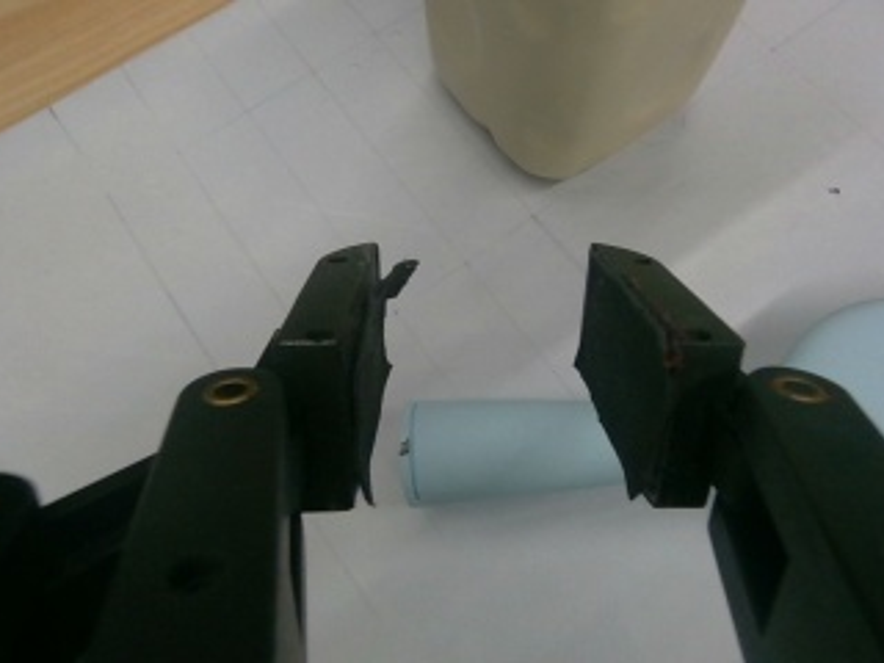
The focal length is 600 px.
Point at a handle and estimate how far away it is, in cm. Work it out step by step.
Position in the image: (495, 451)
Endpoints: (508, 398), (512, 492)
Apparent size = sqrt((512 - 508)**2 + (492 - 398)**2) = 94 px
Actual size ~ 2.6 cm
Depth = focal length * actual size / apparent size = 600 * 2.6 / 94 = 16.6 cm
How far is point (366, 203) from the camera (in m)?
0.22
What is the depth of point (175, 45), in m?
0.24
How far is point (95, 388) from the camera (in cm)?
20.1
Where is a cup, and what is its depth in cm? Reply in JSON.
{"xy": [578, 67], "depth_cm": 15.7}
